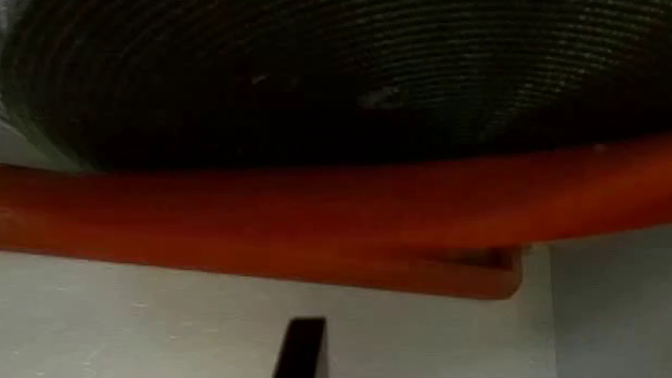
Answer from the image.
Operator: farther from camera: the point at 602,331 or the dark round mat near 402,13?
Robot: The point at 602,331.
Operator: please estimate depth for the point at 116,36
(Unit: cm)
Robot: About 27.0 cm.
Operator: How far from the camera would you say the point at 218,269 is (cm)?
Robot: About 51.4 cm.
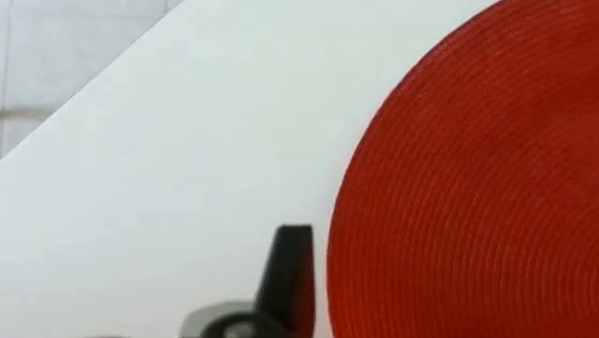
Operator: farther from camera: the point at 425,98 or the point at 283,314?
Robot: The point at 425,98.
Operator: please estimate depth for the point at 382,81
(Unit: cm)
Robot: About 44.4 cm.
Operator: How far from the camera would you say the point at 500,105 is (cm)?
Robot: About 43.6 cm.
